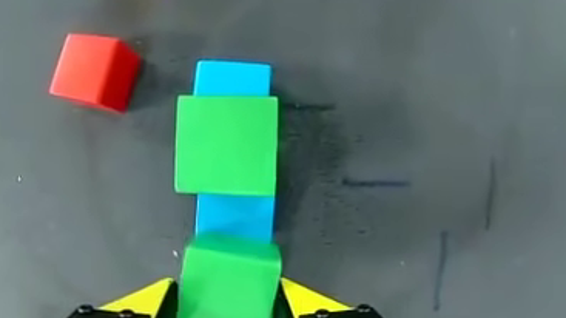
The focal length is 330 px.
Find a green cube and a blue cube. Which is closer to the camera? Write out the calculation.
Green cube: pixel (224, 133), depth ~ 9.6 cm
Blue cube: pixel (218, 76), depth ~ 12.4 cm
Compare the depths: 9.6 < 12.4
Closer: green cube
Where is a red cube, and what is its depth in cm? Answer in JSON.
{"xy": [97, 67], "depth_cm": 12.9}
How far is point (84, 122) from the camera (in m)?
0.16
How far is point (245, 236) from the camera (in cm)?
12.4
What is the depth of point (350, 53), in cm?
14.9
